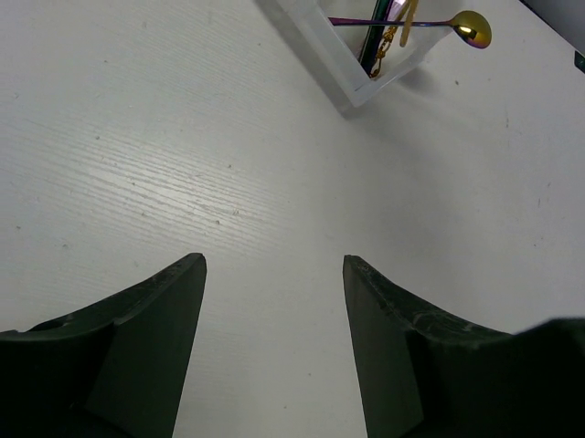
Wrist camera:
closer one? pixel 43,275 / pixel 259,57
pixel 43,275
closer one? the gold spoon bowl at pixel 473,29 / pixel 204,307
pixel 204,307
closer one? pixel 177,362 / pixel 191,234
pixel 177,362
